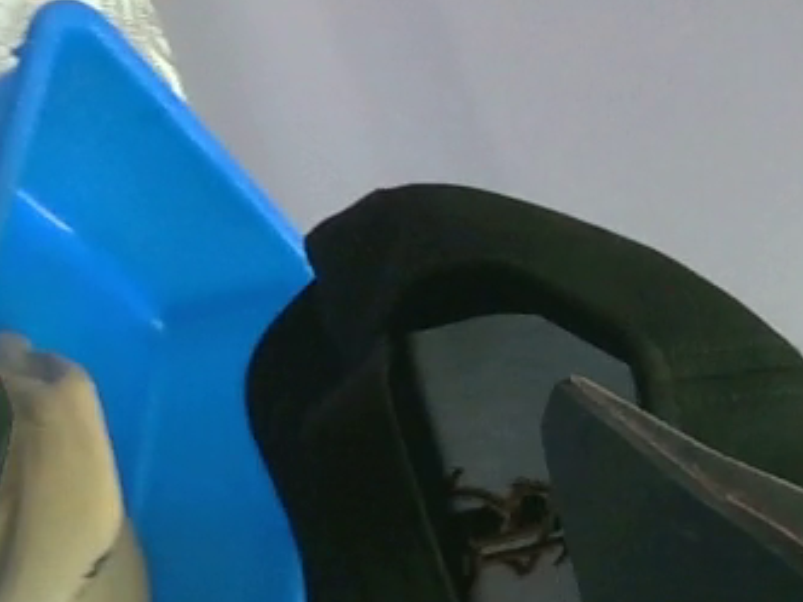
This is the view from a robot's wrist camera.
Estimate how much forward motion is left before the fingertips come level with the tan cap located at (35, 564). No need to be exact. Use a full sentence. Along the tool axis, the tan cap located at (35, 564) sits beyond the tool tip by 3 in.
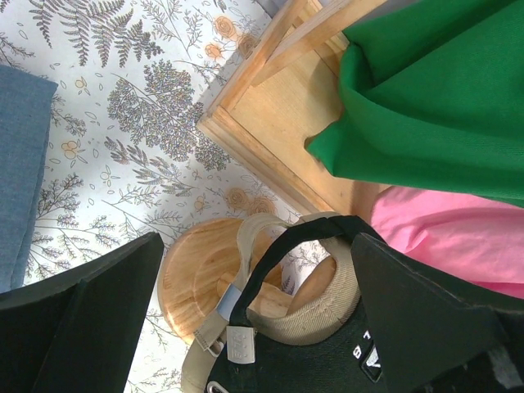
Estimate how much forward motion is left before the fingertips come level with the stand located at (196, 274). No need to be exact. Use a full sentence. Along the tool axis, the stand located at (196, 274) sits beyond the tool tip by 3 in.
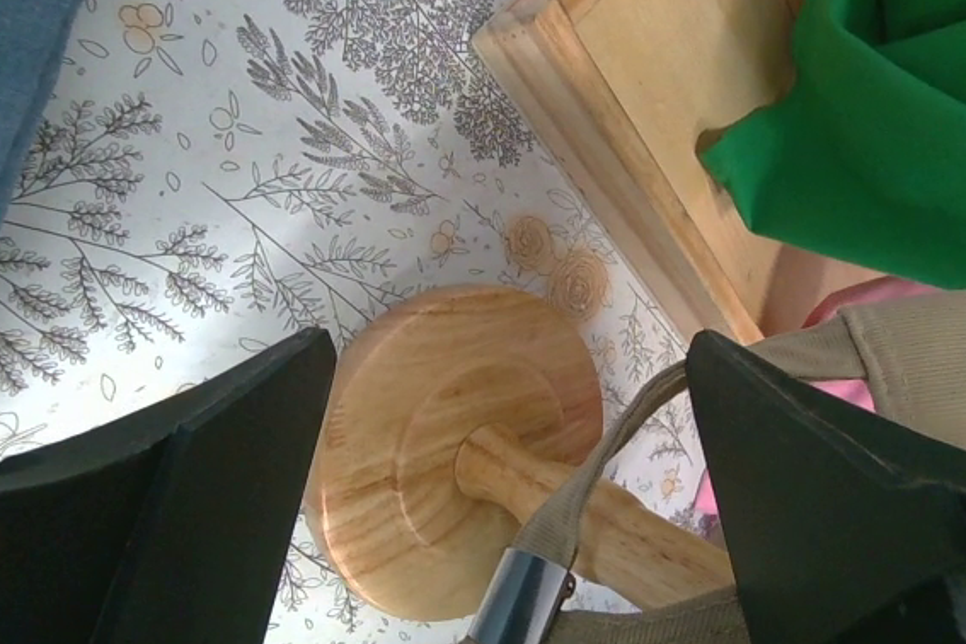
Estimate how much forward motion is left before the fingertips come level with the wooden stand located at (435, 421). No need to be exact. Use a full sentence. Along the tool axis, the wooden stand located at (435, 421) sits beyond the tool tip by 2 in.
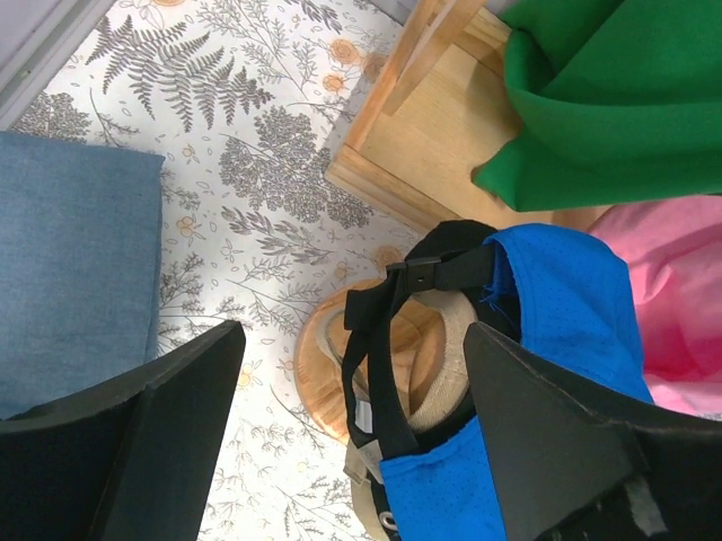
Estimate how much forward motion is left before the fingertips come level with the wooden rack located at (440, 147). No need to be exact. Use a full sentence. Along the tool axis, the wooden rack located at (440, 147) sits beyond the tool tip by 13 in.
